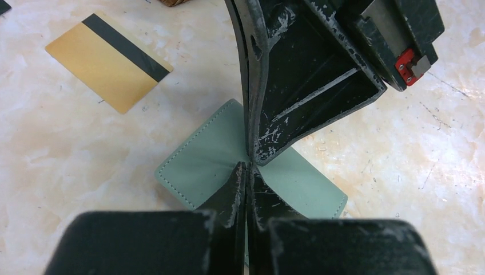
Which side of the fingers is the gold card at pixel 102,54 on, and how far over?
Left: 0.114 meters.
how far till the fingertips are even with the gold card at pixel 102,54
0.093 meters.
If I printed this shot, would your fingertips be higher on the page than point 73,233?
Yes.
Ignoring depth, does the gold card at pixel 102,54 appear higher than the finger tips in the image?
Yes.
